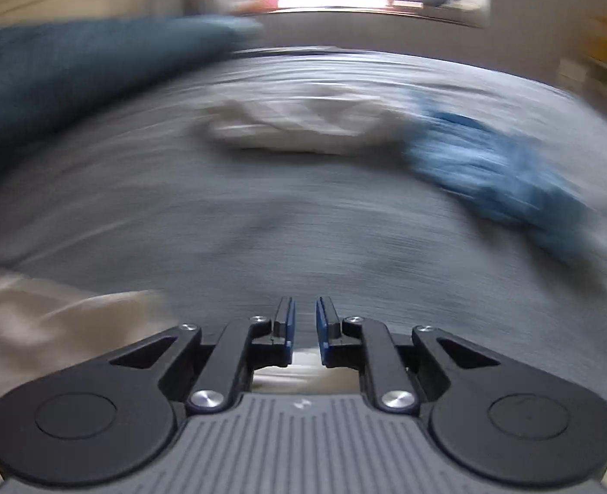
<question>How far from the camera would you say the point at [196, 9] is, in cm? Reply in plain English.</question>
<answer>The point at [196, 9] sits 136.3 cm from the camera.</answer>
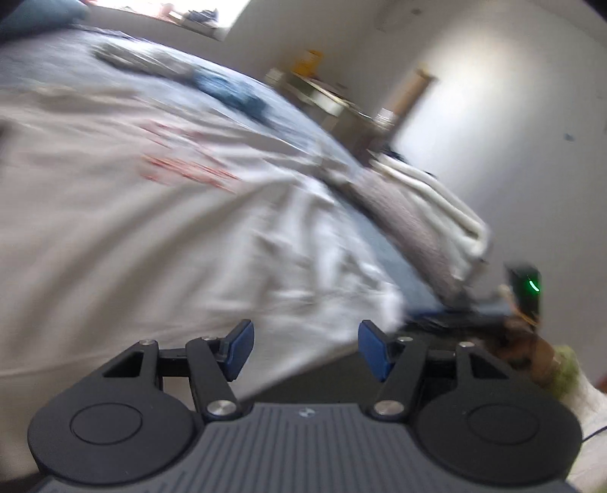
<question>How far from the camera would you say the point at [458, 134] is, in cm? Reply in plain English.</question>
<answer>The point at [458, 134] sits 170.0 cm from the camera.</answer>
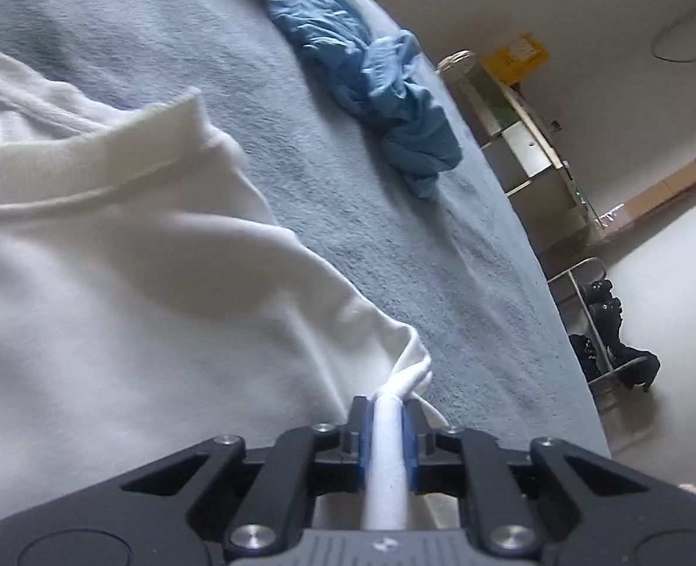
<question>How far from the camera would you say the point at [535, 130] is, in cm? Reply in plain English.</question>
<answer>The point at [535, 130] sits 149.7 cm from the camera.</answer>
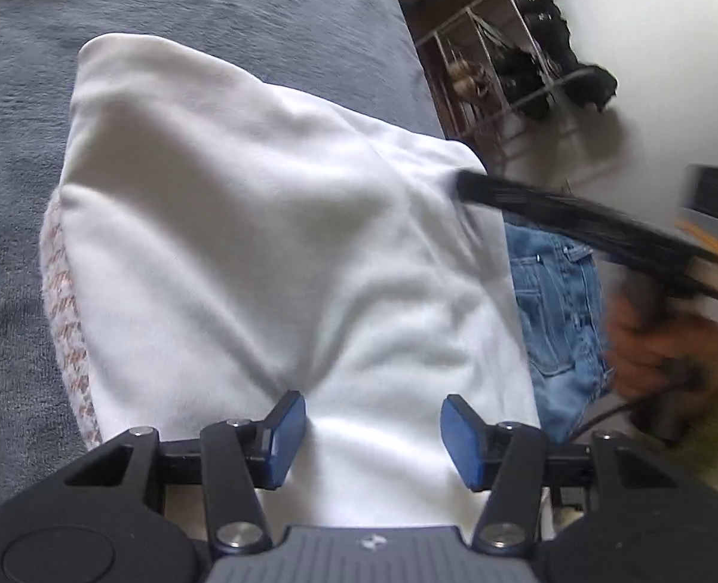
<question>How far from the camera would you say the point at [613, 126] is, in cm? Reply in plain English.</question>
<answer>The point at [613, 126] sits 120.6 cm from the camera.</answer>
